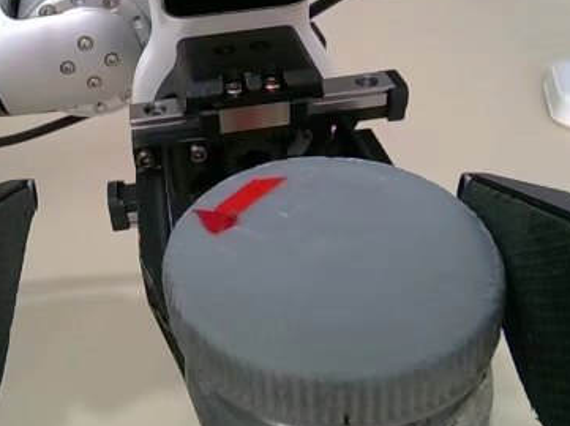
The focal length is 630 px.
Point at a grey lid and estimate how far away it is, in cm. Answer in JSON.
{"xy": [346, 303], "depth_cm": 7.4}
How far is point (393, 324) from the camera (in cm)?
7.3
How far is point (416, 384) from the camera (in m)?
0.073
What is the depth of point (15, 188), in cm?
9.6
